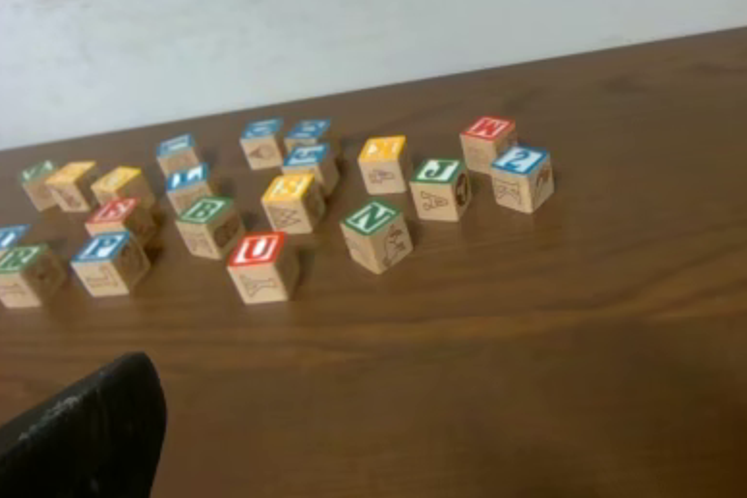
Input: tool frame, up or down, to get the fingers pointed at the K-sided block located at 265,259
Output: Down.
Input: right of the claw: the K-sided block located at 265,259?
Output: No.
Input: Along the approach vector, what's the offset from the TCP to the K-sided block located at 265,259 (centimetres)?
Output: Around 23.7 centimetres.
